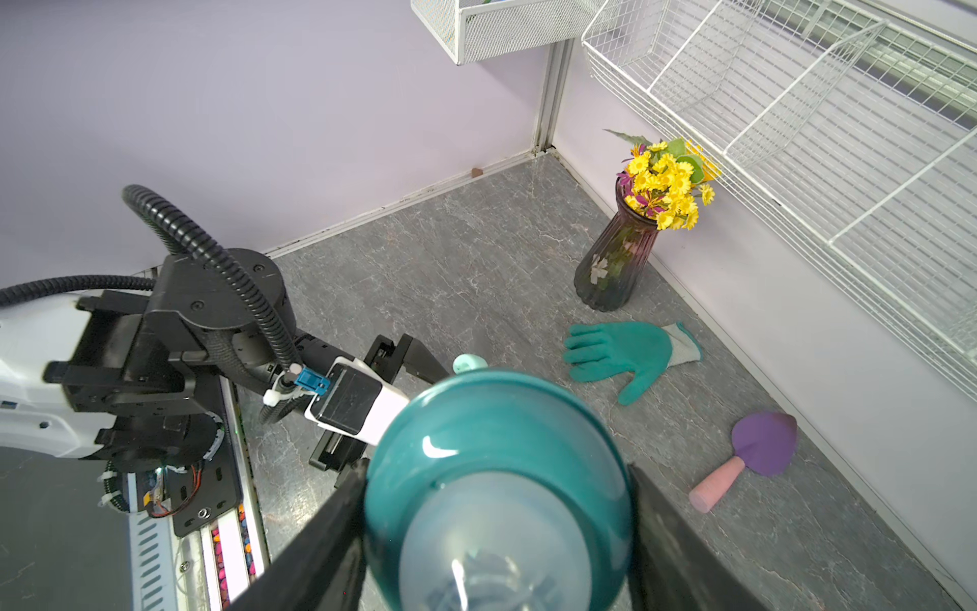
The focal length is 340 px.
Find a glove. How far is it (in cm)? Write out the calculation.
Location: (612, 349)
Edge pixels: (632, 322), (632, 402)
Apparent span = 402 - 322 = 80 px
Actual span ~ 12.5 cm
Distance = focal length * actual span / apparent span = 340 * 12.5 / 80 = 53.1 cm
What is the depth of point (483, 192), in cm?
71.6
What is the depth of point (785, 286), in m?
0.47
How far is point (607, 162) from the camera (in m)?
0.66
